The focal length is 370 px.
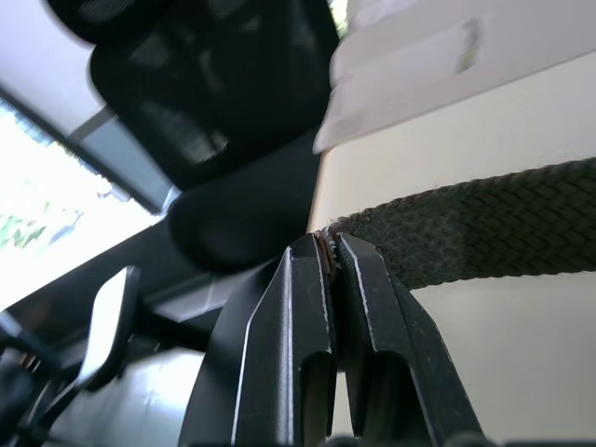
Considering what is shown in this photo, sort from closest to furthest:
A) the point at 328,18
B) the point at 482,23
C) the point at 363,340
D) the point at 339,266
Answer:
the point at 363,340
the point at 339,266
the point at 482,23
the point at 328,18

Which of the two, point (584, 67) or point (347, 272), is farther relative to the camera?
point (584, 67)

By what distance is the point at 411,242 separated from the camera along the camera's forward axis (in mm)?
124

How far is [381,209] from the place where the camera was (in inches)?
4.81

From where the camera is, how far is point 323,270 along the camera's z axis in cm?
7.7

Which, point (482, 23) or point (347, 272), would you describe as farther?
point (482, 23)

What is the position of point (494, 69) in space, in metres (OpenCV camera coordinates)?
(0.118, -0.091, 0.217)

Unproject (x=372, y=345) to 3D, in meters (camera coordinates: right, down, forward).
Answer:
(0.012, 0.021, 0.061)

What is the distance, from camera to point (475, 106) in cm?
20.8

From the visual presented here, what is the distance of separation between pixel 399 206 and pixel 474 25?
210 millimetres

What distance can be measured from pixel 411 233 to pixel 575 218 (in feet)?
0.157

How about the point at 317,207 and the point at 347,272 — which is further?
the point at 317,207

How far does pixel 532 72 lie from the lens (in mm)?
197

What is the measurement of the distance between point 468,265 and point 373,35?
0.288 metres

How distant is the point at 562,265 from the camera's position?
11.4 cm

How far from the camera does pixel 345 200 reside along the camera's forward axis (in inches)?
8.87

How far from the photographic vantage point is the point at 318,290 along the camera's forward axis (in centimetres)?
7.0

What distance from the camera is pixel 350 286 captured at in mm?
74

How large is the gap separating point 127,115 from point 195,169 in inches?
7.08

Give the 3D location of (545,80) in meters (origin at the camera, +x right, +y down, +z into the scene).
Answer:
(0.130, -0.074, 0.189)

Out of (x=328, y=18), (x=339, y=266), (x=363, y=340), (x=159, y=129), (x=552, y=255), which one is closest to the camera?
(x=363, y=340)
